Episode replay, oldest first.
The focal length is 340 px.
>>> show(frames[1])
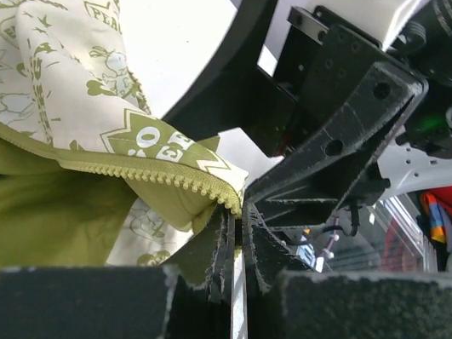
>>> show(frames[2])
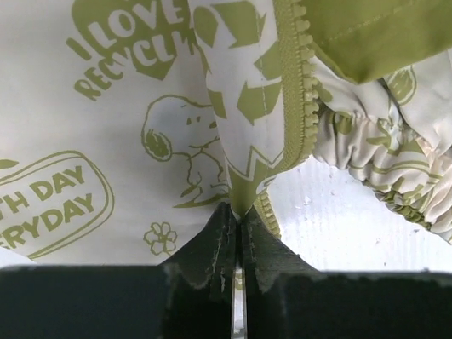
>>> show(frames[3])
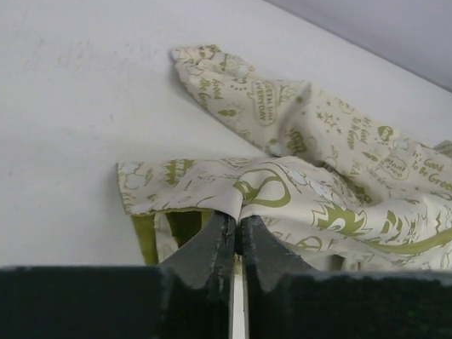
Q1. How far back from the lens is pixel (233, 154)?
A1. 18.9 inches

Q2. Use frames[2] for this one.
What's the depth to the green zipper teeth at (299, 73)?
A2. 3.8 inches

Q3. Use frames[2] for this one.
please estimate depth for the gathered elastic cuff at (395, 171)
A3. 4.6 inches

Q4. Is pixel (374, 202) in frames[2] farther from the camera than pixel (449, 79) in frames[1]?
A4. no

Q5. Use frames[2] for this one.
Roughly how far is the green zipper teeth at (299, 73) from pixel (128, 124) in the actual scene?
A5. 2.6 inches

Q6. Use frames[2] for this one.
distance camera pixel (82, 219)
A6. 5.7 inches

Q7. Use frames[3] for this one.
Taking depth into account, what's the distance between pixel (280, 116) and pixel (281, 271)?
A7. 15.8 inches

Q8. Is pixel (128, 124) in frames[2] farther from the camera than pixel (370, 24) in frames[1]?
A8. no

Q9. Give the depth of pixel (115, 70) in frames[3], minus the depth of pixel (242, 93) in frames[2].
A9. 13.9 inches

